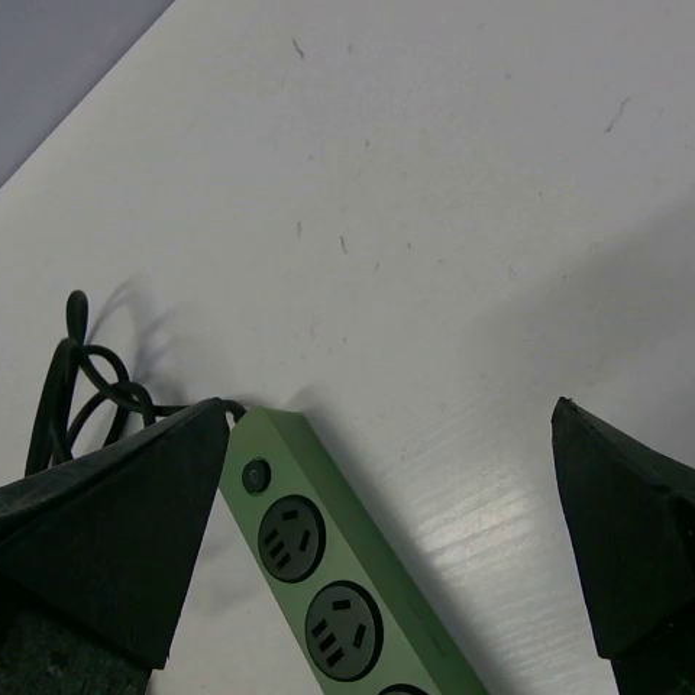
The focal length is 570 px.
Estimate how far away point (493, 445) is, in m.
0.242
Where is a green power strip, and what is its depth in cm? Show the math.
Position in the image: (325, 581)
Edges: (281, 609), (386, 540)
Span in pixels = sqrt((386 - 281)**2 + (609 - 540)**2) = 126 px
True span ~ 5.3 cm
Depth = focal length * true span / span in pixels = 570 * 5.3 / 126 = 24.0 cm
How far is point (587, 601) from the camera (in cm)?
12.0
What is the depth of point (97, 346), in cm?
37.9
